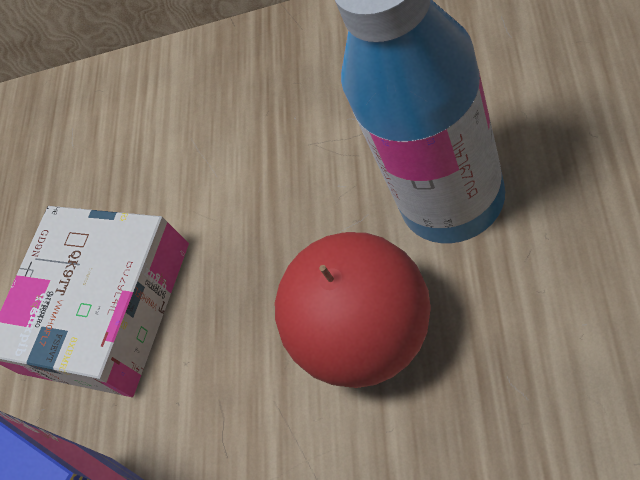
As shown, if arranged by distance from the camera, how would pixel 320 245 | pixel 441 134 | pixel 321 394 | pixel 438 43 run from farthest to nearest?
pixel 321 394
pixel 320 245
pixel 441 134
pixel 438 43

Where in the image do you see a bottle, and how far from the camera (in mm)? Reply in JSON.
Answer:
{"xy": [423, 115], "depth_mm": 275}

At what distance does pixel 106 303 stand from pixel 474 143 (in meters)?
0.183

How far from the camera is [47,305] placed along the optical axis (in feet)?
1.228

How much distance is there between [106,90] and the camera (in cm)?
47.9

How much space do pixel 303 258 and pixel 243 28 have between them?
0.681ft

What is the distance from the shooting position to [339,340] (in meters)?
0.294

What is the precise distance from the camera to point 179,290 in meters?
0.392

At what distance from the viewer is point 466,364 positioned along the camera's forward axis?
32.7 cm

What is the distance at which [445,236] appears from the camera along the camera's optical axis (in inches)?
13.80

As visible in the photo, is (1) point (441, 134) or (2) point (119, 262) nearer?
(1) point (441, 134)

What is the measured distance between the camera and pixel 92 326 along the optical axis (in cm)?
36.0

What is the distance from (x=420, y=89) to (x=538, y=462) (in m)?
0.149

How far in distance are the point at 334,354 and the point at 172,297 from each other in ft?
0.410

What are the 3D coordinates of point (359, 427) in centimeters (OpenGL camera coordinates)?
(1.7, -7.9, -32.9)

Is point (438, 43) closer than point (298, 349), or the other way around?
point (438, 43)

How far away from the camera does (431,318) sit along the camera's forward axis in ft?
1.122

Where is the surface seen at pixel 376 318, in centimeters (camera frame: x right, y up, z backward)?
(2.1, -2.9, -29.3)
